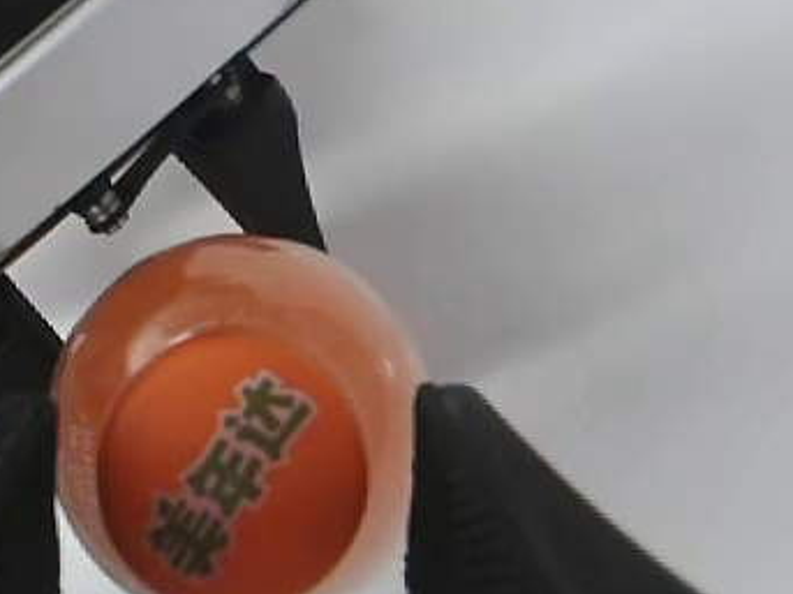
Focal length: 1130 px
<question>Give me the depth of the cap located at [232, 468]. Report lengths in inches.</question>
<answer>About 4.6 inches.</answer>
